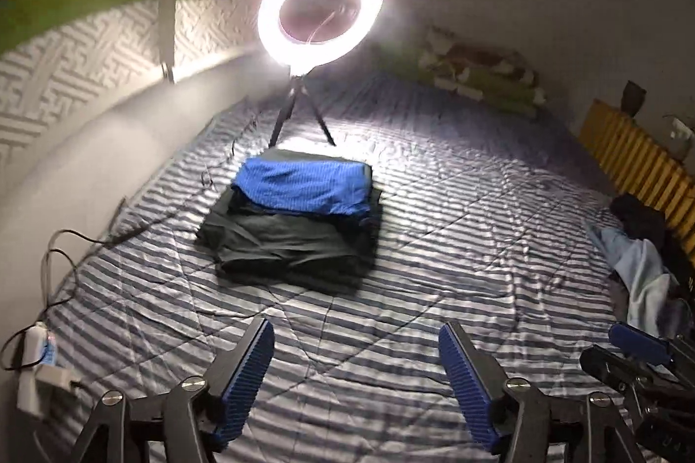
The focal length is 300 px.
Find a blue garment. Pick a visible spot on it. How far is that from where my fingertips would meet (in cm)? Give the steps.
Where the fingertips would meet: at (356, 321), depth ~ 13.1 cm
Blue garment: at (301, 188), depth ~ 45.7 cm
Ahead = object depth - fingertip depth = 45.7 - 13.1 = 32.6 cm
Right of the fingertips ~ -8.4 cm
Down from the fingertips ~ -11.8 cm
Straight-line distance = sqrt(ahead**2 + right**2 + down**2) = sqrt(32.6**2 + (-8.4)**2 + (-11.8)**2) = 35.7 cm
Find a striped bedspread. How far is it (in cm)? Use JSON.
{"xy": [404, 252], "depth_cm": 46.8}
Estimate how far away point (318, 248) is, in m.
0.404
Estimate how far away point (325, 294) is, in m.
0.393
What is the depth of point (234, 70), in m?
0.698
